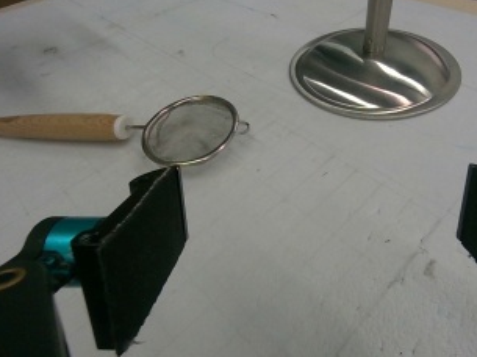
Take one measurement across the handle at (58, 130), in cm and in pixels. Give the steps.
True size ≈ 1.9 cm
Edge pixels: (58, 115), (58, 140)
Apparent size = 140 - 115 = 25 px
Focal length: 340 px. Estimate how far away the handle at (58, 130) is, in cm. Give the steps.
Distance from the camera = focal length * true size / apparent size = 340 * 1.9 / 25 = 25.8 cm
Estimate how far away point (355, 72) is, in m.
0.286
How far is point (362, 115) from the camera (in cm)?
25.6
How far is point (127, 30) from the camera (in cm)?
39.8
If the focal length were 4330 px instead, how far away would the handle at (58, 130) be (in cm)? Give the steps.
Distance from the camera = focal length * true size / apparent size = 4330 * 1.9 / 25 = 329.1 cm
